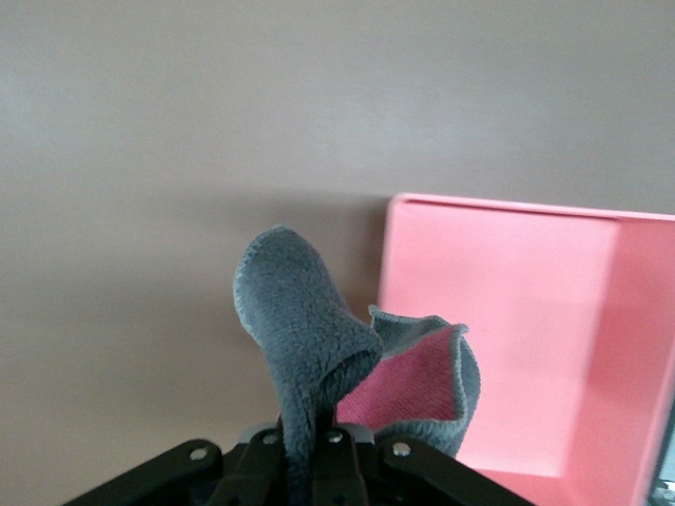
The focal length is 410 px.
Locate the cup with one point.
I don't see the cup anywhere in the frame.

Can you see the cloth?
yes

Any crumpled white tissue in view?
no

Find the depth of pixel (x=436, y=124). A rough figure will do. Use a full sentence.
Seen from the camera, pixel (x=436, y=124) lies at a depth of 39 cm.

